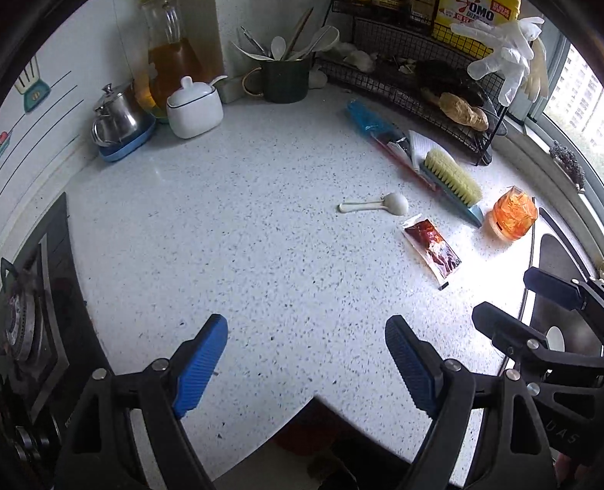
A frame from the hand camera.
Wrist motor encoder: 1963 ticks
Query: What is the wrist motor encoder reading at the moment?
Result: The wrist motor encoder reads 1963 ticks.
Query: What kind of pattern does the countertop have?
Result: The countertop is covered in small dark speckles on a white background.
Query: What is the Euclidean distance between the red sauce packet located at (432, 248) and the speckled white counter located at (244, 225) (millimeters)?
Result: 191 millimetres
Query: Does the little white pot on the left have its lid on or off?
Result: The little white pot has its lid on.
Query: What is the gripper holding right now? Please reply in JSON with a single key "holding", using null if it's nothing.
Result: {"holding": null}
